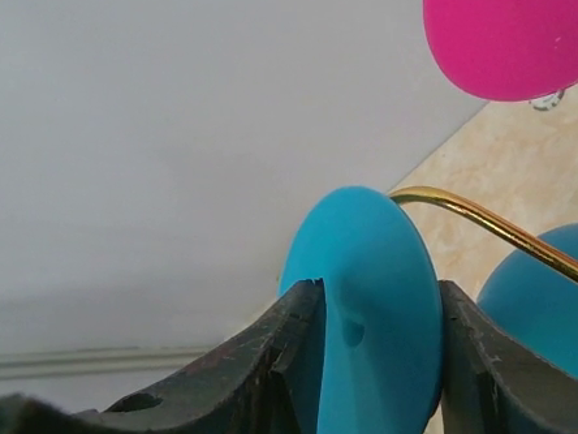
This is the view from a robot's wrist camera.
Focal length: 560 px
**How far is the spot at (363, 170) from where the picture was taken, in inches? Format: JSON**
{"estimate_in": 24.9}

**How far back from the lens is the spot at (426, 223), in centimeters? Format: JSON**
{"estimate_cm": 61.0}

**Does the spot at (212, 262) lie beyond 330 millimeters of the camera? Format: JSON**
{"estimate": true}

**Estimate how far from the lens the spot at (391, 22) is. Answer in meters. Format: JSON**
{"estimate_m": 0.448}

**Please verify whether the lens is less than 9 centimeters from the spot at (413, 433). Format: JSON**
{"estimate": false}

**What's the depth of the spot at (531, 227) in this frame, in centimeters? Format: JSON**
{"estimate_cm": 48.5}

